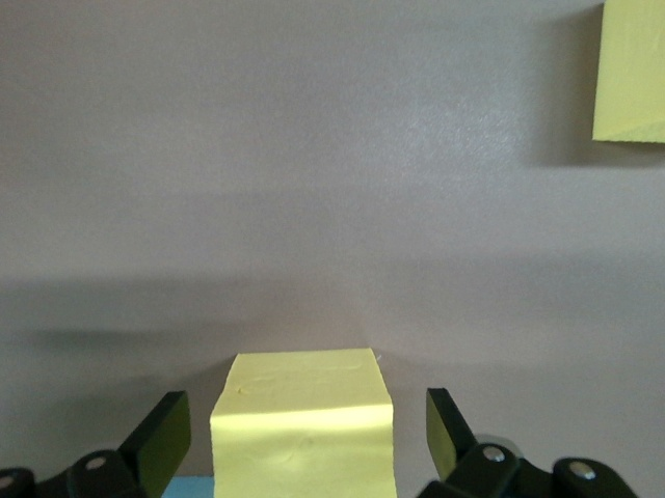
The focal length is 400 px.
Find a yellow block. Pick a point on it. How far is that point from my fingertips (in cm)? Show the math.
Where the fingertips would meet: at (308, 396), depth: about 16.4 cm
Yellow block: at (301, 420), depth: about 12.7 cm
Forward = object depth - fingertip depth = 12.7 - 16.4 = -3.7 cm
Right of the fingertips: about 0.0 cm
Down from the fingertips: about -0.6 cm
Straight-line distance = sqrt(forward^2 + right^2 + down^2) = sqrt((-3.7)^2 + 0.0^2 + (-0.6)^2) = 3.7 cm
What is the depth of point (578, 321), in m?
0.19
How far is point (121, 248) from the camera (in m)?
0.18
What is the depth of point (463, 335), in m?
0.19
